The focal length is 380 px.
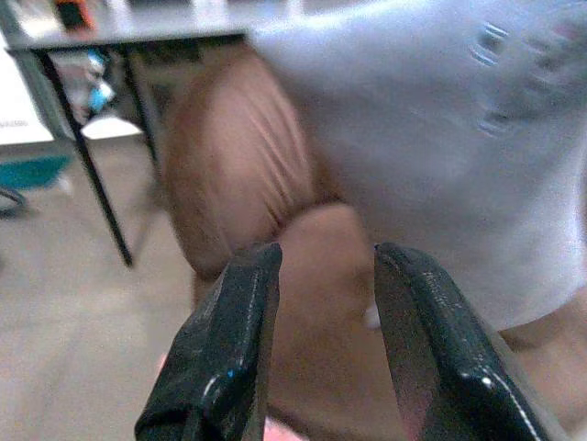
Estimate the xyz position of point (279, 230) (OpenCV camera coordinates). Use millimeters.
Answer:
(-36, 20, 752)

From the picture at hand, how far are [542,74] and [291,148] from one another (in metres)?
0.511

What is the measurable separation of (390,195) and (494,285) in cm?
15.8

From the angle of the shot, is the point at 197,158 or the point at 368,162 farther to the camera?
the point at 197,158

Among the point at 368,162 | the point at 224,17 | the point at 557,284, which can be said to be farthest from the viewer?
the point at 224,17

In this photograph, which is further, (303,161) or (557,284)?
(303,161)

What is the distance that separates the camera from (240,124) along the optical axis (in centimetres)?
64.0

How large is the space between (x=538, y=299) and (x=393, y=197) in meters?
0.222

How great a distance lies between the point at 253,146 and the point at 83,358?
72.6 centimetres

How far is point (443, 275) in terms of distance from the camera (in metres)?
0.077

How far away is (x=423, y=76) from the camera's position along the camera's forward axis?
0.272 meters

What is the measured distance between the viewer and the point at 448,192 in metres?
0.316

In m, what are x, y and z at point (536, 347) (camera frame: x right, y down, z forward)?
(0.323, 0.173, 0.503)

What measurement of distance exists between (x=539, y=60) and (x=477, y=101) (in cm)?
4.4

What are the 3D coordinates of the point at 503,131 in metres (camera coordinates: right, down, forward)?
(0.157, -0.067, 0.283)

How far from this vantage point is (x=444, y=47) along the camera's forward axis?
0.260m

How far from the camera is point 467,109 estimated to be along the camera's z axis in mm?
279

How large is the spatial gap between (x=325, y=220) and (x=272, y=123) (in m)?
0.222

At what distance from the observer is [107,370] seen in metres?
0.913

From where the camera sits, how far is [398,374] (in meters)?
0.082

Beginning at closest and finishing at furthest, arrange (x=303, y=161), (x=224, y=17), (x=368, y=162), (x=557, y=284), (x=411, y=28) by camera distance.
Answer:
(x=411, y=28) → (x=368, y=162) → (x=557, y=284) → (x=303, y=161) → (x=224, y=17)

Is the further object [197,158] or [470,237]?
[197,158]

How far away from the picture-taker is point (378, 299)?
10.4cm
